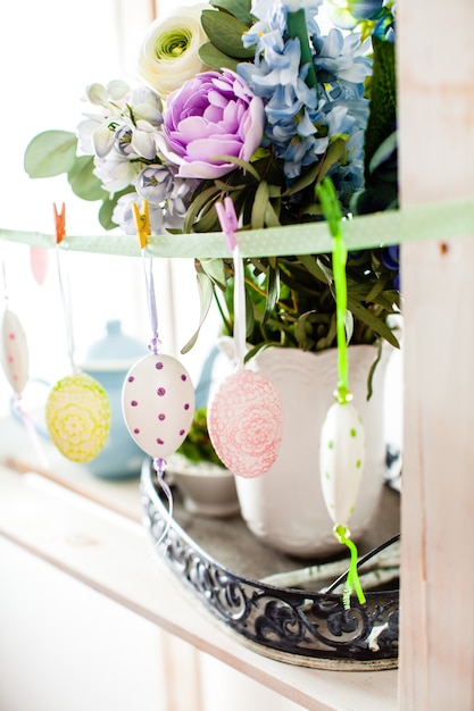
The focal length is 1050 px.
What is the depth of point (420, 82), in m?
0.50
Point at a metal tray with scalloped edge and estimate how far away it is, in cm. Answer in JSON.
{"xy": [282, 587], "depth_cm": 68.2}
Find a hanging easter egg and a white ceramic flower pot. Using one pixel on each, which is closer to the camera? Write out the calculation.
Hanging easter egg: at (341, 460), depth ≈ 54.4 cm
White ceramic flower pot: at (299, 453), depth ≈ 72.4 cm
Depths: 54.4 < 72.4
Answer: hanging easter egg
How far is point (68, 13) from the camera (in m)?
1.02
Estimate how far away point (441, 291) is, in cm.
51.6
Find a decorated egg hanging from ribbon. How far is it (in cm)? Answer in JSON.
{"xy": [243, 389], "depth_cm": 58.7}
